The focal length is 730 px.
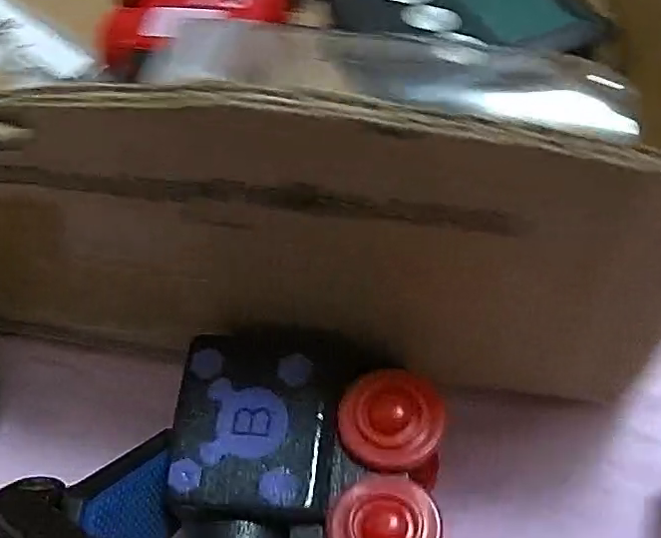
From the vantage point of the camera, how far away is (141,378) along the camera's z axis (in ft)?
0.542

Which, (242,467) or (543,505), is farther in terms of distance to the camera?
(543,505)

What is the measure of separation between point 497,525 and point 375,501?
0.046m

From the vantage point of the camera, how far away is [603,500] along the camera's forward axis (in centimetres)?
14.3

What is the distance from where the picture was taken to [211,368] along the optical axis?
127 mm

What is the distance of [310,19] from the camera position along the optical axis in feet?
0.697

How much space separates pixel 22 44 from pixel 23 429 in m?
0.110

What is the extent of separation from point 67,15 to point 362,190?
6.46 inches

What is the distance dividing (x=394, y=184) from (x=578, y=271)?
3.4 cm

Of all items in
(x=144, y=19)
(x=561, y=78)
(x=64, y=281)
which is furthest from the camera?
(x=144, y=19)

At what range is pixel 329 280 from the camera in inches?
5.05

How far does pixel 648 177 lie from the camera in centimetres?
9.5

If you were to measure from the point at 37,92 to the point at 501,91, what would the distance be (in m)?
0.077

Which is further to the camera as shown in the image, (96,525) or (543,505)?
(543,505)

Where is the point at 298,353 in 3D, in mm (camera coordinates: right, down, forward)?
(-6, 15, 132)

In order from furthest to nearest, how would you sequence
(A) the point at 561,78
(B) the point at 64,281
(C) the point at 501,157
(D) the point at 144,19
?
(D) the point at 144,19 → (B) the point at 64,281 → (A) the point at 561,78 → (C) the point at 501,157

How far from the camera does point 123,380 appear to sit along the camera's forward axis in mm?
165

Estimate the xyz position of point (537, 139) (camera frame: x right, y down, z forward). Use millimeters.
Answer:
(27, -17, 96)

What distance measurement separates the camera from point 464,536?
14.2cm

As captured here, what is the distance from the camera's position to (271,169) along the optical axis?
108 millimetres

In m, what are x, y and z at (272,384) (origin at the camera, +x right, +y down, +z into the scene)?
(-0.010, 0.019, 0.123)

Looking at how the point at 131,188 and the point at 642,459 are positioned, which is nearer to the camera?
the point at 131,188

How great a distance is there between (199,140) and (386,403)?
0.168 feet
